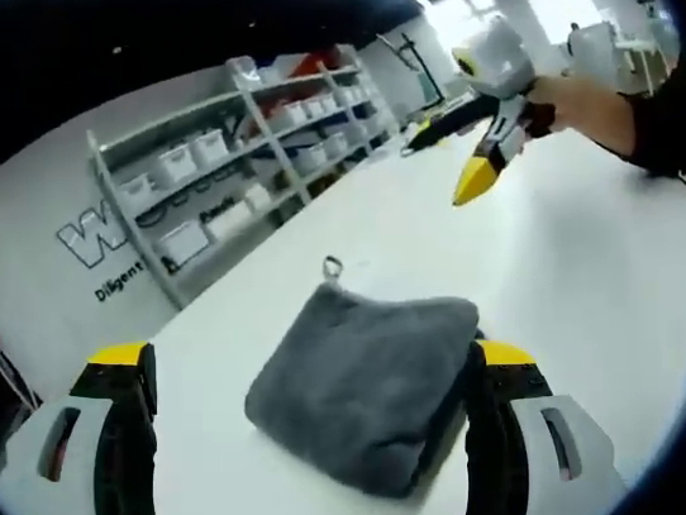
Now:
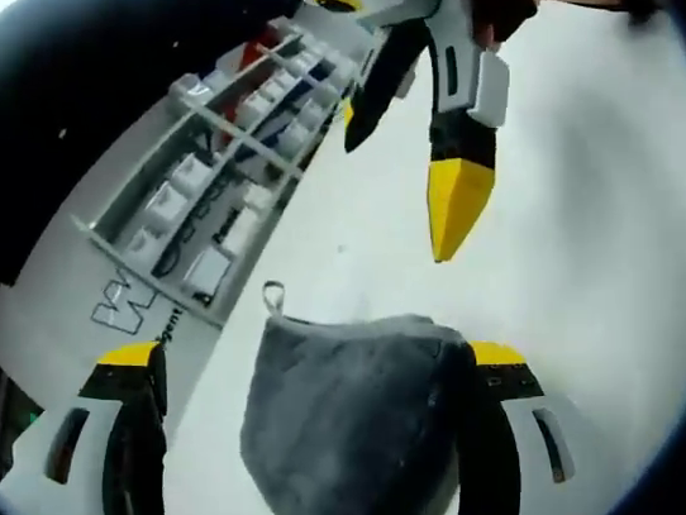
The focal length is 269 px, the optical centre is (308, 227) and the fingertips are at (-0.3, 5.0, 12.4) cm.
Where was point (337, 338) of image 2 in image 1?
[390, 306]
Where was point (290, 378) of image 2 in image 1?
[336, 333]
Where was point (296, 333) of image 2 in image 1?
[350, 298]
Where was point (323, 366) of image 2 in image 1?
[373, 326]
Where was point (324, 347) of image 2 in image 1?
[376, 312]
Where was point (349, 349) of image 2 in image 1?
[404, 314]
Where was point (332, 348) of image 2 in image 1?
[384, 313]
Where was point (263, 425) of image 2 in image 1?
[301, 367]
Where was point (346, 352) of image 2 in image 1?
[401, 315]
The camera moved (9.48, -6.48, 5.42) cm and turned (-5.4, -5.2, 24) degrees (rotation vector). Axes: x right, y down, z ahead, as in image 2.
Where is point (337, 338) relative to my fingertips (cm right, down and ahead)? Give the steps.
Match in image 1: (390, 306)
Lens distortion: small
Without the rotation = (390, 306) rotated by (5.4, 5.2, -24) degrees = (436, 237)
Shift in y = 237 - 338 = -101 px
Pixels from centre = 237 - 227 = 10 px
Depth = (focal length × move down - pixels from centre × move ahead) / shift = (269 × (-6.48) - 10 × 5.42) / (-101) = (-1743.12 - 54.2) / (-101) = -1797.32 / (-101) = 17.8 cm
Right of the camera ≈ 2.0 cm
Down from the camera ≈ 7.8 cm
From the fingertips = (right, down, depth) - fingertips = (2.0, 7.8, 17.8) - (-0.3, 5.0, 12.4) = (2.3, 2.8, 5.4) cm
Would the fingertips close on that exact spot? no
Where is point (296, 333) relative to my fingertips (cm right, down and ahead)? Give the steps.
Match in image 1: (350, 298)
Lens distortion: small
Without the rotation = (350, 298) rotated by (5.4, 5.2, -24) degrees = (394, 245)
Shift in x = 394 - 296 = 98 px
Pixels from centre = 394 - 308 = 86 px
Depth = (focal length × move right - pixels from centre × move ahead) / shift = (269 × 9.48 - 86 × 5.42) / 98 = (2550.12 - 466.12) / 98 = 2084 / 98 = 21.3 cm
Right of the camera ≈ -1.0 cm
Down from the camera ≈ 8.8 cm
From the fingertips = (right, down, depth) - fingertips = (-1.0, 8.8, 21.3) - (-0.3, 5.0, 12.4) = (-0.7, 3.8, 8.9) cm
Would the fingertips close on that exact spot? no
